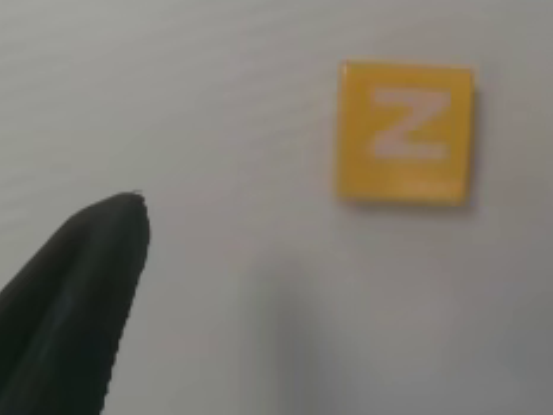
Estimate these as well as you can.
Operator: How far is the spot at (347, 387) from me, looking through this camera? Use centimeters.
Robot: 18.8 cm
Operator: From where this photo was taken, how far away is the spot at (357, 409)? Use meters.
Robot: 0.188 m
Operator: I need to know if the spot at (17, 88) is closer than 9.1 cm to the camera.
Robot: No
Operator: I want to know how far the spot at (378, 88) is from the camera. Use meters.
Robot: 0.166 m
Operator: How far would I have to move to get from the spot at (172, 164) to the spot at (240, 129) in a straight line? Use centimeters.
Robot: 1.8 cm
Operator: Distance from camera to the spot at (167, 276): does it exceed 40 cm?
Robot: No
